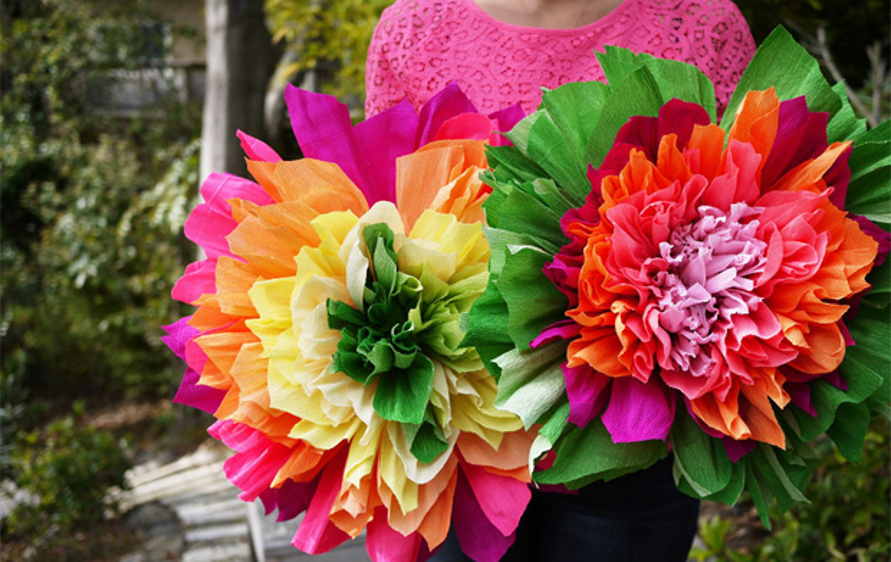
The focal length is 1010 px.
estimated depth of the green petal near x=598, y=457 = 0.84 m
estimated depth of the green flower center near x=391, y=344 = 0.87 m
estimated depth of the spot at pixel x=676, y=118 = 0.83 m
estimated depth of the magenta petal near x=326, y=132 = 0.94 m
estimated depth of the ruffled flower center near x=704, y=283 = 0.80 m
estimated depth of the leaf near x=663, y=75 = 0.86 m
